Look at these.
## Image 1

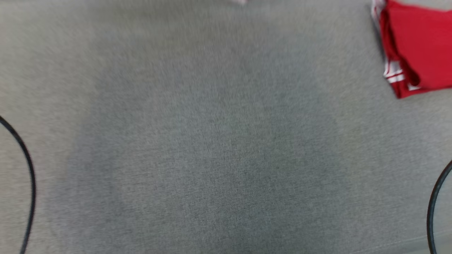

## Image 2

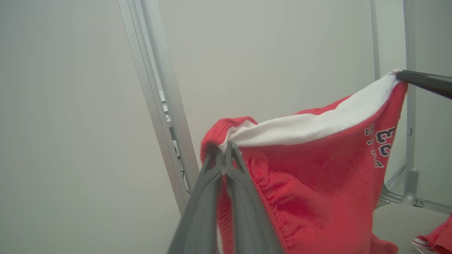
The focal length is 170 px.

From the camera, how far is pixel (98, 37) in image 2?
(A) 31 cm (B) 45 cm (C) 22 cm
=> A
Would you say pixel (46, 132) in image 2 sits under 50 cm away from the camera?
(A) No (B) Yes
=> B
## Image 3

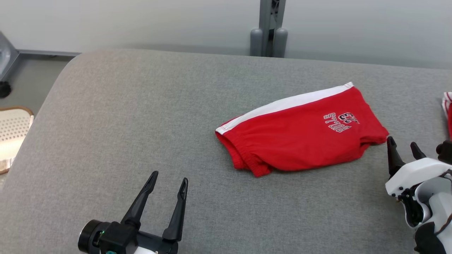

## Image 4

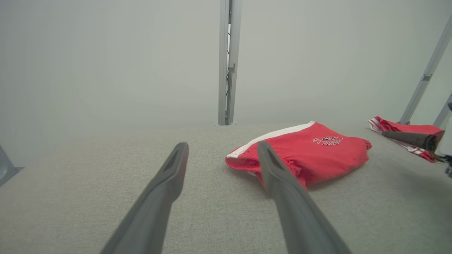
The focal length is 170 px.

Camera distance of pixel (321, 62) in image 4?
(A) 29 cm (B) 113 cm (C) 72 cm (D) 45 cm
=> C
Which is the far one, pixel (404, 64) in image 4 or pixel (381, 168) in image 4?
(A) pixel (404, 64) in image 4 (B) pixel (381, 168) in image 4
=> A
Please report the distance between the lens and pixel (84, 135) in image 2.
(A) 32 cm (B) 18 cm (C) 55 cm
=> A
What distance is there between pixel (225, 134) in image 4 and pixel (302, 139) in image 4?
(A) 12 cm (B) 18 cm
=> B
